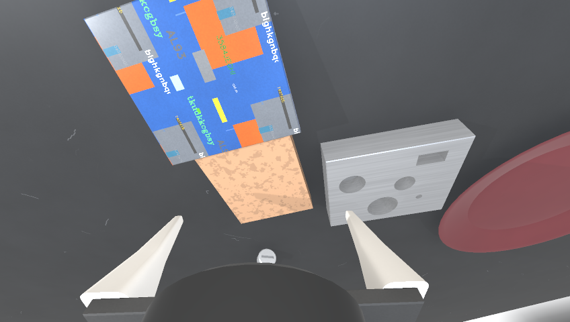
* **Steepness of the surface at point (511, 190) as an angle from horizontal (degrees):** 0
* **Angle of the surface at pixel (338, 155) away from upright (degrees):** 1
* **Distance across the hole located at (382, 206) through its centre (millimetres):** 23
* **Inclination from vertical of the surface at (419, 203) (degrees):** 90
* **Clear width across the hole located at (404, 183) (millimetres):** 14
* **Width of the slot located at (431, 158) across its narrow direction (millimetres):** 9
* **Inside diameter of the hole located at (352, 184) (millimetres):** 18
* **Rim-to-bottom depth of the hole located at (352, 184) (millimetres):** 12
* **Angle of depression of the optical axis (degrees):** 47
